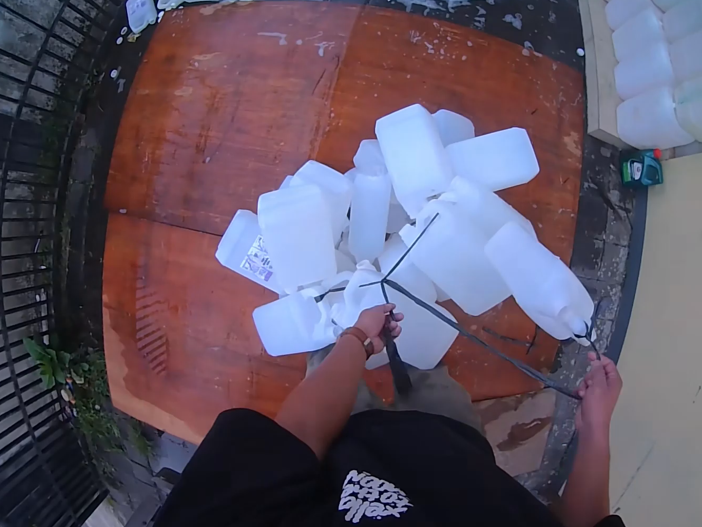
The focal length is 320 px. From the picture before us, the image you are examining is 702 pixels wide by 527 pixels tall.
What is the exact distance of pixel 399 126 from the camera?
880 millimetres

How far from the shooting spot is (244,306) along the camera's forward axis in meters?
1.42

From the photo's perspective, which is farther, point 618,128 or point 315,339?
point 618,128

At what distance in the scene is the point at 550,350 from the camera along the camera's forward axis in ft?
4.61

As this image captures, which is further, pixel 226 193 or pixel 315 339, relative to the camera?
pixel 226 193

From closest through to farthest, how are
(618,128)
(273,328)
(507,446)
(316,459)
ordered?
(316,459) < (273,328) < (618,128) < (507,446)

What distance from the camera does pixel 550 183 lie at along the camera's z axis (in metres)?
1.28

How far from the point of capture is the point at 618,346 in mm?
1295

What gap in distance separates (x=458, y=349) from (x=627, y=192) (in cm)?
131.6

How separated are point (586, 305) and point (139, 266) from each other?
1.87 m

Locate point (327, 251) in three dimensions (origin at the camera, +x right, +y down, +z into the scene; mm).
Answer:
(-65, -33, 876)

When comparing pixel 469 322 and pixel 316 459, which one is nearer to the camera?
pixel 316 459

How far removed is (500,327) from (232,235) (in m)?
1.19

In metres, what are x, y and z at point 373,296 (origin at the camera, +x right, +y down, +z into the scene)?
(0.053, 0.080, 0.778)

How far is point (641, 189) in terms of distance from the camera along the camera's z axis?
122.8cm

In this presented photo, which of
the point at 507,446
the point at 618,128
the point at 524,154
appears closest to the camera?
the point at 524,154

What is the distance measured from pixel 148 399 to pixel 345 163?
1.75 meters

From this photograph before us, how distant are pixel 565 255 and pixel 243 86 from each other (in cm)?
175.0

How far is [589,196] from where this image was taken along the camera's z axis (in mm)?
1289

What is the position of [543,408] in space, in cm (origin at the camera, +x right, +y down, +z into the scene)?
(104.8, 83.7, 145.0)

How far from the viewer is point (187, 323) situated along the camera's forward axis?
1.48 m

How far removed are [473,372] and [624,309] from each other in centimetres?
96.6

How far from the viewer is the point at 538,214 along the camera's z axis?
4.276 ft
